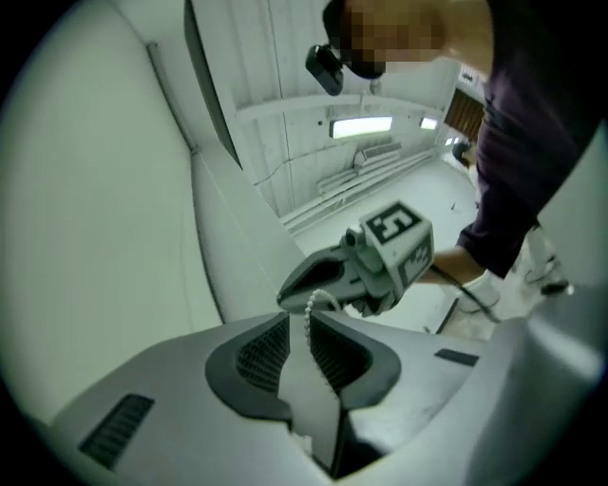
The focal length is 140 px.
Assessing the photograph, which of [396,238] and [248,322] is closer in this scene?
[248,322]

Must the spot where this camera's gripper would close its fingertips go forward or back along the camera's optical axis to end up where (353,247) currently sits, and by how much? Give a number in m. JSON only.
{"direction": "forward", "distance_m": 0.065}

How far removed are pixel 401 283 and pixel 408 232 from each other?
5.6cm

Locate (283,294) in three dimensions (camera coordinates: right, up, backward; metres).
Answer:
(-0.024, -0.061, -0.168)

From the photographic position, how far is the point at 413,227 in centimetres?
12.7

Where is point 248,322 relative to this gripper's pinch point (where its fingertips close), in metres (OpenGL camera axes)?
(-0.044, 0.002, 0.026)

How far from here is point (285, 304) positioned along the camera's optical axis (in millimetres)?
160

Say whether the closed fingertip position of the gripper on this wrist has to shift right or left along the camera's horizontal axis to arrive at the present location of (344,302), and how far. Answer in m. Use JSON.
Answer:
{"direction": "right", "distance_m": 0.037}

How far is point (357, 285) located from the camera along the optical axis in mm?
149

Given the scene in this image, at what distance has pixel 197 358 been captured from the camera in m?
0.044

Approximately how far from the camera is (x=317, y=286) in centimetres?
16.3

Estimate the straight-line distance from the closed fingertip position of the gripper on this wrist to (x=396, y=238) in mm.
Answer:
107

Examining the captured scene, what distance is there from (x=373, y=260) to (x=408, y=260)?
3.9 centimetres

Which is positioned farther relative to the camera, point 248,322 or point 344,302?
point 344,302

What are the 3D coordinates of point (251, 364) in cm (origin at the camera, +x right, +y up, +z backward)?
(-2.9, -6.8, -6.4)

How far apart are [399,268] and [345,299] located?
0.064 meters

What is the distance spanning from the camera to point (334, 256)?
18.5cm

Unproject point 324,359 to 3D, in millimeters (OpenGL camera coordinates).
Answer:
(16, -89, -93)

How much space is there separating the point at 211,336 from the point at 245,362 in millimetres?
23

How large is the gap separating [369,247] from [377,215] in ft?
0.128

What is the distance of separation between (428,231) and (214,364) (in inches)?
7.71

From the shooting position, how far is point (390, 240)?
0.432 ft

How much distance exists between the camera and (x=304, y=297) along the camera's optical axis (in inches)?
6.13

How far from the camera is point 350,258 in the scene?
173 millimetres
